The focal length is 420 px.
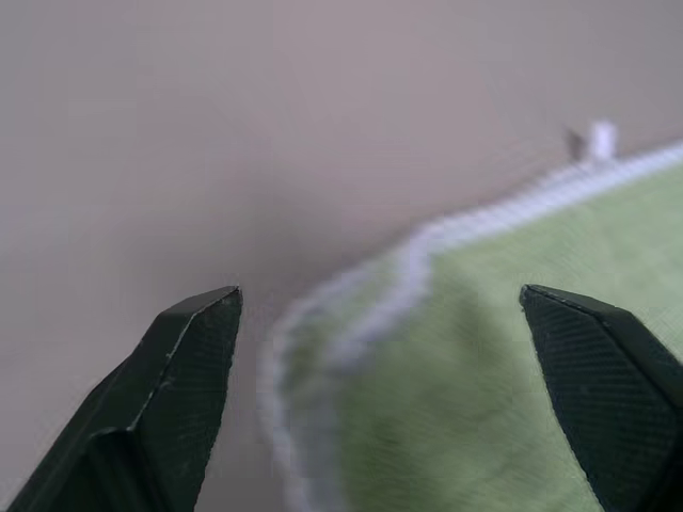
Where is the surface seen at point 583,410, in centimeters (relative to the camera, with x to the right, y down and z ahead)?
(4.5, 2.9, 7.8)

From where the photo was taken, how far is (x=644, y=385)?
62 mm

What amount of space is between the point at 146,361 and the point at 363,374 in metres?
0.062

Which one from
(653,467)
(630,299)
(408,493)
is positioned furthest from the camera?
(630,299)

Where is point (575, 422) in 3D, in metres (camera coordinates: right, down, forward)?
(0.045, 0.032, 0.081)

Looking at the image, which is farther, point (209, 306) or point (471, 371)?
point (471, 371)

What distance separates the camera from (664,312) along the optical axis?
0.495 feet

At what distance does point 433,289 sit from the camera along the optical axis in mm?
130

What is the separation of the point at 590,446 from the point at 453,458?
0.136 ft

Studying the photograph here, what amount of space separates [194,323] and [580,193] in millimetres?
163

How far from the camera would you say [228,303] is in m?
0.092

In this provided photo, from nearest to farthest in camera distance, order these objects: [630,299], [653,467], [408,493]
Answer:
1. [653,467]
2. [408,493]
3. [630,299]

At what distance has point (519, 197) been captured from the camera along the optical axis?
163 mm

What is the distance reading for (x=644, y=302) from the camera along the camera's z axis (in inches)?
5.95

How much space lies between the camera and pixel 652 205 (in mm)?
181

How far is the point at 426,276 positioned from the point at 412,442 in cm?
4.9

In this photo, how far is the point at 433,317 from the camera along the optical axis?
0.125 m

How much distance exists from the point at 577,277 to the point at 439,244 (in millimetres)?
54

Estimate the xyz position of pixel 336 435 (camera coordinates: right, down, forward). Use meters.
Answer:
(-0.001, 0.044, 0.103)

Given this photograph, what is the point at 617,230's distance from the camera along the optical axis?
0.165m

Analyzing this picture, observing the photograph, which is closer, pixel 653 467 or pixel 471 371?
pixel 653 467

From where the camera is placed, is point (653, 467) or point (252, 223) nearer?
point (653, 467)
